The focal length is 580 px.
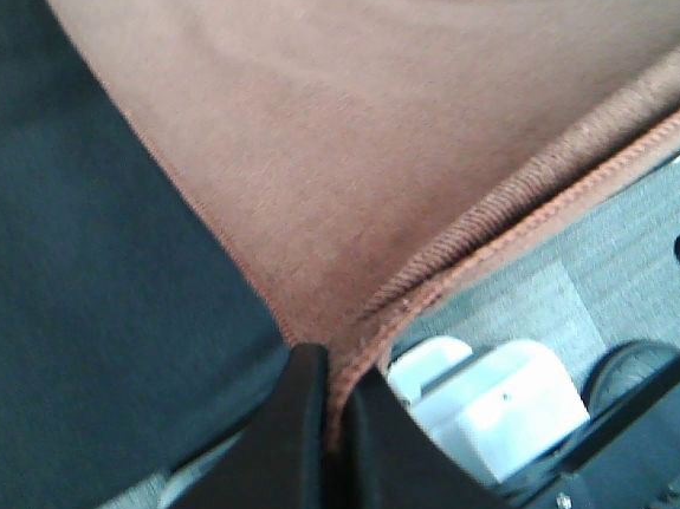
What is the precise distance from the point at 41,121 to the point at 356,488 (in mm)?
345

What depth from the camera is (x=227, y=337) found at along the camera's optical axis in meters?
0.363

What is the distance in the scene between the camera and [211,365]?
35.9 centimetres

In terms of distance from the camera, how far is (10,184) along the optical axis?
335 mm

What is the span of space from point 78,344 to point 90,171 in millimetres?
103

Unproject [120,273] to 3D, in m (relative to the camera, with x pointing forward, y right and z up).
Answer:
(0.348, -0.132, -0.011)

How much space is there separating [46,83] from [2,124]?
0.036 m

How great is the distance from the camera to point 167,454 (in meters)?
0.345

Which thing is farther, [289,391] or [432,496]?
[289,391]

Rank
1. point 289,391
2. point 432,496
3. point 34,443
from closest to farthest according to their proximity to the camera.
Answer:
point 432,496 → point 289,391 → point 34,443

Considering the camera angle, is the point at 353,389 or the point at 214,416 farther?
the point at 214,416

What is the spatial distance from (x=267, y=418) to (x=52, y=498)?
0.297m

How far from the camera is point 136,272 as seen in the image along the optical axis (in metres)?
0.351

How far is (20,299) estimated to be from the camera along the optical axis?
32.9 cm

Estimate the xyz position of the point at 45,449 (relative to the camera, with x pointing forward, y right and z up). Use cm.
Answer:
(32.3, -16.2, -10.7)

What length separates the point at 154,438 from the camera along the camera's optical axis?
0.343 meters

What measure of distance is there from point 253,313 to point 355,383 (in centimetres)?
27.8

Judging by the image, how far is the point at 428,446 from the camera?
3.21 inches

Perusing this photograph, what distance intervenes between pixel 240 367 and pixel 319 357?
26.6cm

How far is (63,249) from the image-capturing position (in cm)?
34.0

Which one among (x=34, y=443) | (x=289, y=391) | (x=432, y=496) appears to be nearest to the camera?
(x=432, y=496)

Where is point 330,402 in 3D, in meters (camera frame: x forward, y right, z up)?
(0.100, -0.002, -0.025)
